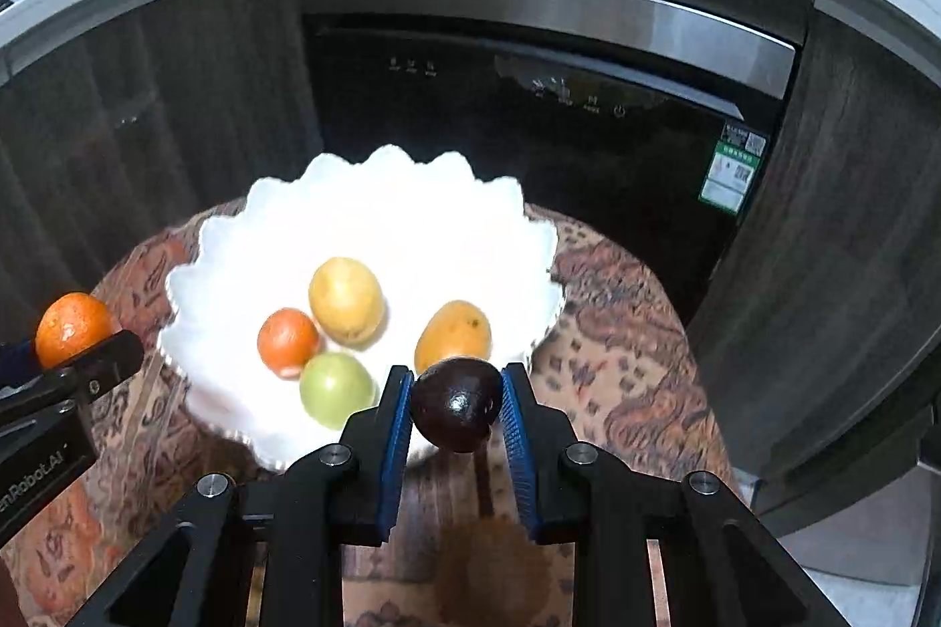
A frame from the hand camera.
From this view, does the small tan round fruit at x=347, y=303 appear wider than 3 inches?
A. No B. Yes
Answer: A
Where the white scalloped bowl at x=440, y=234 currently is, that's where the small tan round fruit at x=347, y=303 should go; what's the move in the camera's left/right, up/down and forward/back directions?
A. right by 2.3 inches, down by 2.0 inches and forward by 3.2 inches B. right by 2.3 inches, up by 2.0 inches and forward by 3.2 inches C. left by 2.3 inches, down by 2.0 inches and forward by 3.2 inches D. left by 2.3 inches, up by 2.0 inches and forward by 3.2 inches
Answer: B
